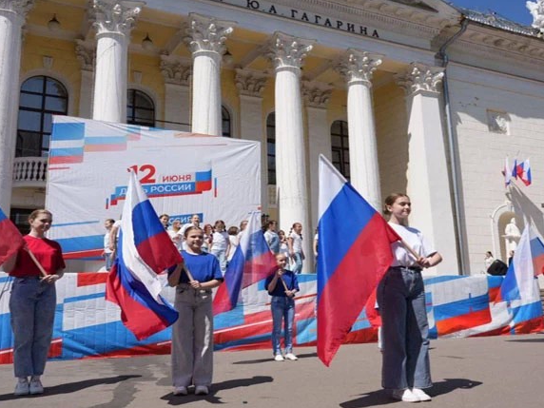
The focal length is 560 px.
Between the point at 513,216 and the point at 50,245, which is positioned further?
the point at 513,216

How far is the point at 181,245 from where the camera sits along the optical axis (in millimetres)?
12058

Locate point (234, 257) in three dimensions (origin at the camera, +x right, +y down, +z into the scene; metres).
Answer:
(-0.57, 0.81, 8.43)

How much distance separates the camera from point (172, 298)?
10353 mm

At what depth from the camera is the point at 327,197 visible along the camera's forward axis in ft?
17.7

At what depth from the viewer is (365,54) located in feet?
68.1

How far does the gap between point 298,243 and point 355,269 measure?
10.2 meters

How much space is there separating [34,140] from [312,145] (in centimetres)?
1076

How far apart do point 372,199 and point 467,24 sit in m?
9.26

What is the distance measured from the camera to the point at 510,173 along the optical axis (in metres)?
23.5

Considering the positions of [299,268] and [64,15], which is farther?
[64,15]

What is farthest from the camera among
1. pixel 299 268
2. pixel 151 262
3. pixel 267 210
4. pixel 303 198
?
pixel 267 210

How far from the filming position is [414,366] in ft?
16.3

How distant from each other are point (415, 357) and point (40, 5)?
17.4 metres

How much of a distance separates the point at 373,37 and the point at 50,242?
17.8 m

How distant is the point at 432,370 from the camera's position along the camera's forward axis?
6.89m

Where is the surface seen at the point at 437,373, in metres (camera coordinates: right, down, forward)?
(1.98, 2.03, 6.65)

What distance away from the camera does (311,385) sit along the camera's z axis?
5.93m

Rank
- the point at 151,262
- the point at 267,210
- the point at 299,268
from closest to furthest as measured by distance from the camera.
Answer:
1. the point at 151,262
2. the point at 299,268
3. the point at 267,210

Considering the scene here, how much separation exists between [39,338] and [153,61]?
17204 millimetres

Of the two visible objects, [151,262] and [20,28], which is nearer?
[151,262]

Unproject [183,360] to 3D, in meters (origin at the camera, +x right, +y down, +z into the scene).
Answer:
(-0.88, 1.55, 5.51)

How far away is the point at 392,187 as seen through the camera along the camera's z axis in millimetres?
23170
